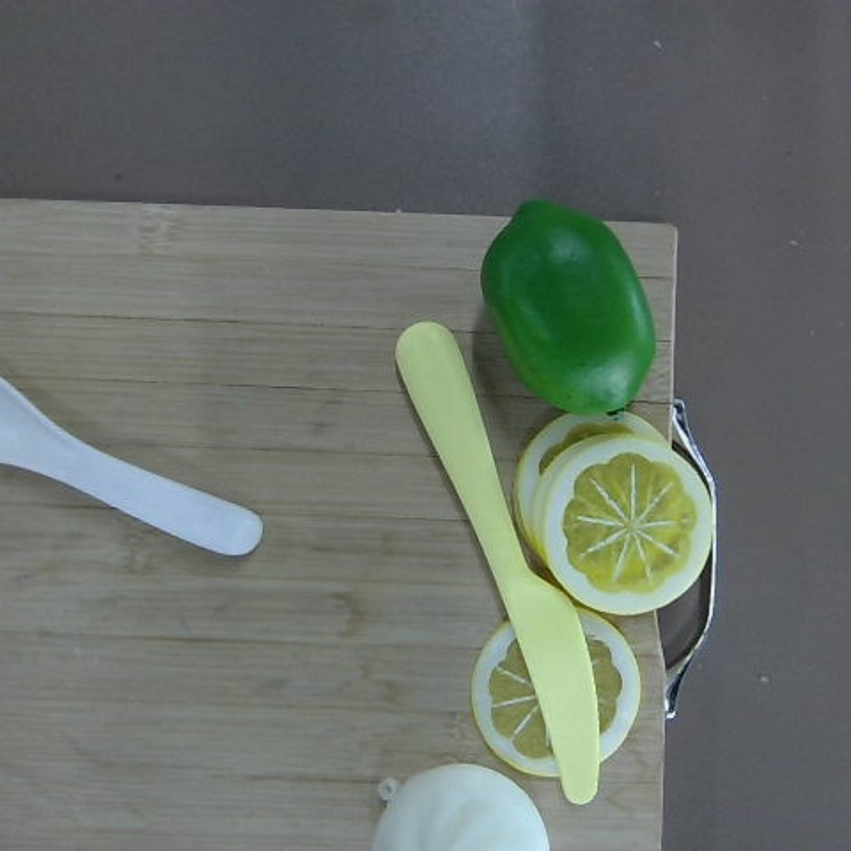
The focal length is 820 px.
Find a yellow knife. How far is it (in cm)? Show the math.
Location: (433, 371)
Edge pixels: (422, 323), (599, 776)
Size in the image = sqrt((599 - 422)^2 + (776 - 323)^2) = 486 px
Physical size: about 16.8 cm
Distance from the camera = focal length * physical size / size in the image = 820 * 16.8 / 486 = 28.3 cm
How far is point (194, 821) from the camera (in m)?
0.286
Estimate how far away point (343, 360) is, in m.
0.292
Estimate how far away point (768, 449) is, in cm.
30.9
